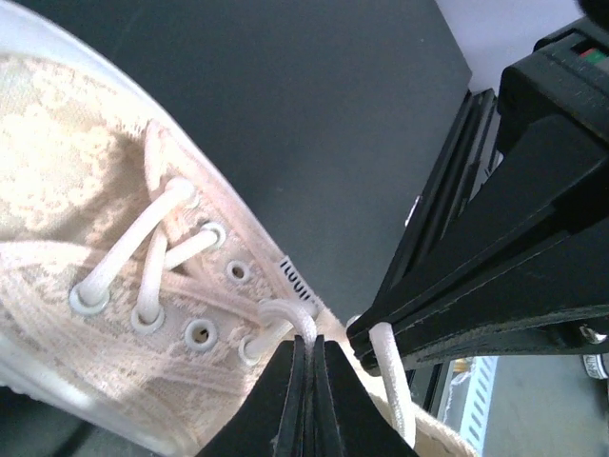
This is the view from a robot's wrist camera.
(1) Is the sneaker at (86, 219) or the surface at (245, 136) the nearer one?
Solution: the sneaker at (86, 219)
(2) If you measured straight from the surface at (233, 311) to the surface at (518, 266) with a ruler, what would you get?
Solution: 7.8 cm
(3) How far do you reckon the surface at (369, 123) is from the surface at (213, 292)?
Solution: 23.6 cm
